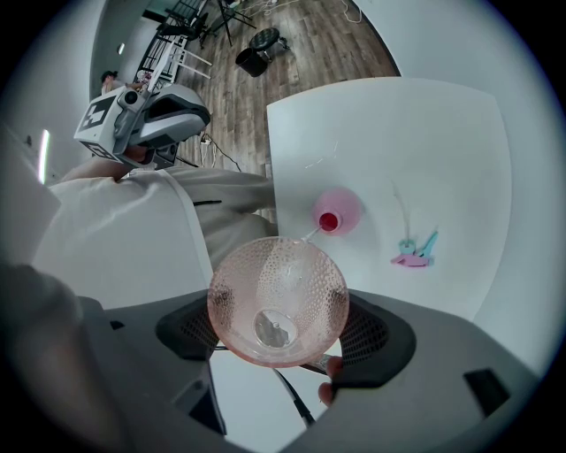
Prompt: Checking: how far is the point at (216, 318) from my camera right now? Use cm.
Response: Approximately 6.2 cm.

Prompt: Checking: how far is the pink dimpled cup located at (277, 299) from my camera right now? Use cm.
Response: Approximately 7.6 cm.

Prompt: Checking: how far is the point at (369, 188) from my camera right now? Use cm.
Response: Approximately 22.9 cm.

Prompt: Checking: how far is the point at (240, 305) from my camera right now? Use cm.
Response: Approximately 7.2 cm.

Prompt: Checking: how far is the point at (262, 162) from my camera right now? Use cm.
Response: Approximately 123.5 cm.

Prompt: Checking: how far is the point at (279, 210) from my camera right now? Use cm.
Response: Approximately 34.2 cm.

